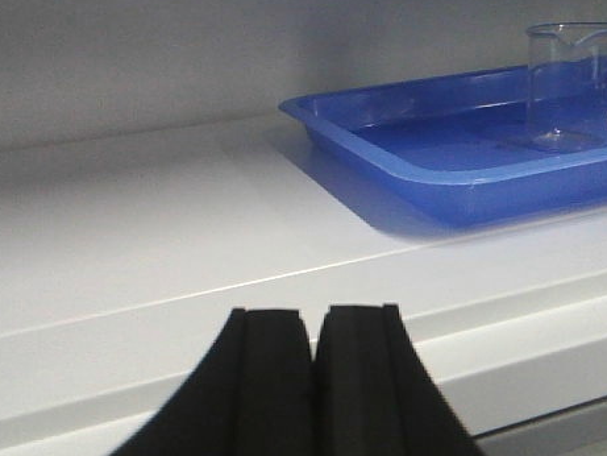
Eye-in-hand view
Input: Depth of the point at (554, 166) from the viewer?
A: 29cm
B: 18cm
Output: A
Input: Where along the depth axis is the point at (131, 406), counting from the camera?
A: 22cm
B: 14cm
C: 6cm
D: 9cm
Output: A
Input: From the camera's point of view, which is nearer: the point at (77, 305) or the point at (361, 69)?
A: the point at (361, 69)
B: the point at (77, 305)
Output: B
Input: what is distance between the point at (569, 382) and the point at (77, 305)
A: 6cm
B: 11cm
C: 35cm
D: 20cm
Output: D
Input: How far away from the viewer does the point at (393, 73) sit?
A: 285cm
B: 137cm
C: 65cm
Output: C
